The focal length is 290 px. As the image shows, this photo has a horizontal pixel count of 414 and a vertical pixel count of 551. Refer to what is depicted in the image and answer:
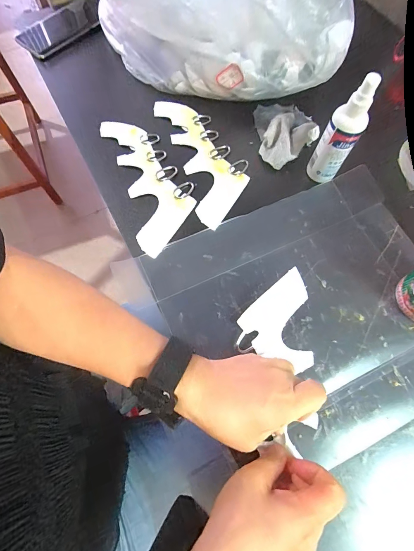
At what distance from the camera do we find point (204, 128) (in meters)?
0.427

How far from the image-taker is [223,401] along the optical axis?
221 millimetres

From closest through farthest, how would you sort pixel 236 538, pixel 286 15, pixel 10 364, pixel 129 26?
pixel 236 538 < pixel 10 364 < pixel 286 15 < pixel 129 26

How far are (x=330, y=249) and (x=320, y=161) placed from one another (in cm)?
11.2

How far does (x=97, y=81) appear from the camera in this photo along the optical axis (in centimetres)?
46.5

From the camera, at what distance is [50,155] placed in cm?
139.9

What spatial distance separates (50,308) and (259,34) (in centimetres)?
43.2

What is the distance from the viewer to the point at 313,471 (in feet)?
0.793

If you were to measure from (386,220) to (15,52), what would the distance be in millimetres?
2047

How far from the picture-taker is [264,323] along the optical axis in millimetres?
312

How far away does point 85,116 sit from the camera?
44.0 cm

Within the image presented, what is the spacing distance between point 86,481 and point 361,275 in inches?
15.27

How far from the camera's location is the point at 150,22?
1.331 ft

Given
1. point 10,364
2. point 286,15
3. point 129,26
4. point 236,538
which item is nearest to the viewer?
point 236,538

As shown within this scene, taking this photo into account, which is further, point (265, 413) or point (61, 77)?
point (61, 77)

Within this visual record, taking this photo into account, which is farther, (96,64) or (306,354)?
(96,64)

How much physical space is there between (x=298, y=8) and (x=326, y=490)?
19.59 inches

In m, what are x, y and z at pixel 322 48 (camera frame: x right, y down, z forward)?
(0.142, -0.280, 0.359)

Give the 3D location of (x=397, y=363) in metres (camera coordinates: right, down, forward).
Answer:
(0.202, 0.094, 0.310)

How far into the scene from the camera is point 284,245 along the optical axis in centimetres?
36.2

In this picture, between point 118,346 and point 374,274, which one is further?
point 374,274

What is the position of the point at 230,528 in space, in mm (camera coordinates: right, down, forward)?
(16, 173, 199)

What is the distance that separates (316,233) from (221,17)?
0.953 feet
